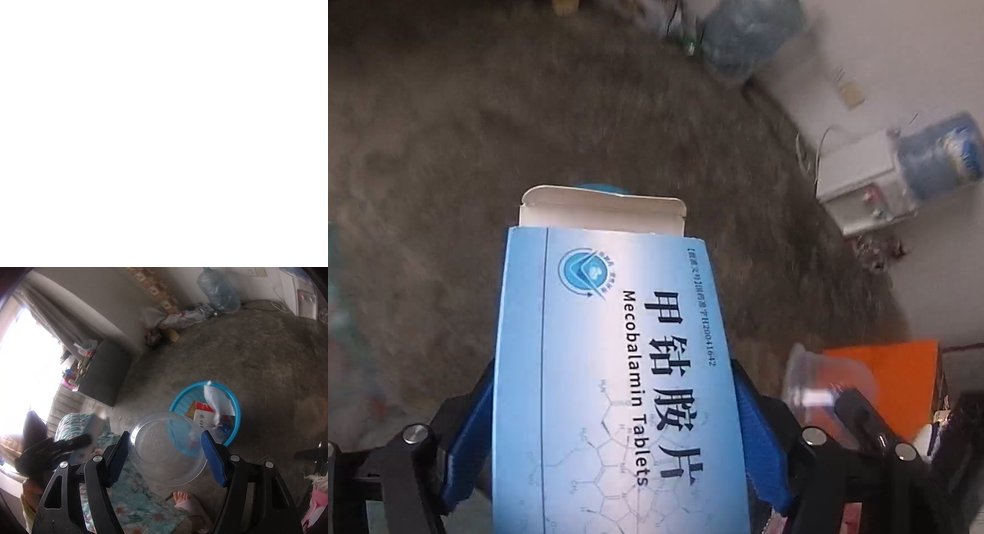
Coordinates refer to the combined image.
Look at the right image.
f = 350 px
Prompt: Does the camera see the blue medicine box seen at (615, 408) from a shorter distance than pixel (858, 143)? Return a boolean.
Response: true

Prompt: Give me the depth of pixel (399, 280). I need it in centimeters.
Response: The camera is 45.4 cm from pixel (399, 280).

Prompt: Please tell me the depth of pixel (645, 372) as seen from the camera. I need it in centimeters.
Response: Its depth is about 9.4 cm.

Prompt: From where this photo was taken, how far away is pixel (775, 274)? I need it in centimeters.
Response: Depth: 98.2 cm.

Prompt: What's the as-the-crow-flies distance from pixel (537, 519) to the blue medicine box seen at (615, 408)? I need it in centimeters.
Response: They're about 3.6 cm apart.

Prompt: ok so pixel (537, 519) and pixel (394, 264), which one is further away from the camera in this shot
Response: Pixel (394, 264) is farther.

